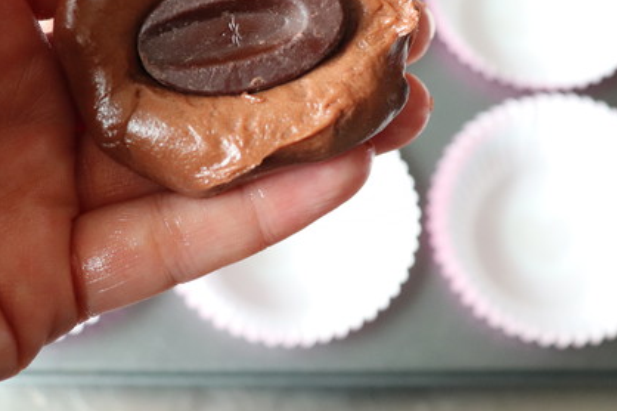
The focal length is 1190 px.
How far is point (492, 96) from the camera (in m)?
0.265
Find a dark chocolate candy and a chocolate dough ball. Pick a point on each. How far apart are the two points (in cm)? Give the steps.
Dark chocolate candy: pixel (242, 28), depth: about 18.9 cm
Chocolate dough ball: pixel (239, 24), depth: about 18.9 cm
Offset across the image: about 0.1 cm
Depth offset = 18.9 - 18.9 = 0.0 cm
Straight-line distance = sqrt(offset across the image^2 + depth offset^2) = sqrt(0.1^2 + 0.0^2) = 0.1 cm
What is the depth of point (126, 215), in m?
0.200
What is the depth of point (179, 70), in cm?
19.0
